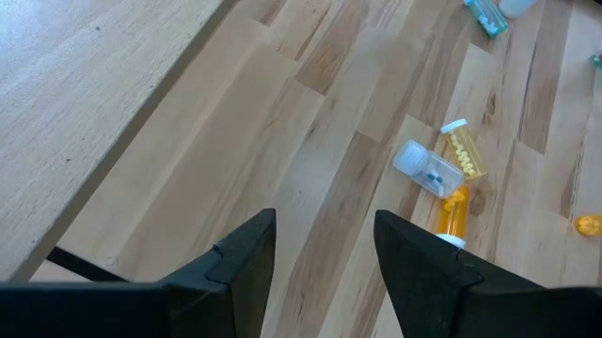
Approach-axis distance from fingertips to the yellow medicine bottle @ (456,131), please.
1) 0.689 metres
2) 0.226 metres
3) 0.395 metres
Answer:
2
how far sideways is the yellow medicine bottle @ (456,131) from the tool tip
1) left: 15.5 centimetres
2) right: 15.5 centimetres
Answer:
2
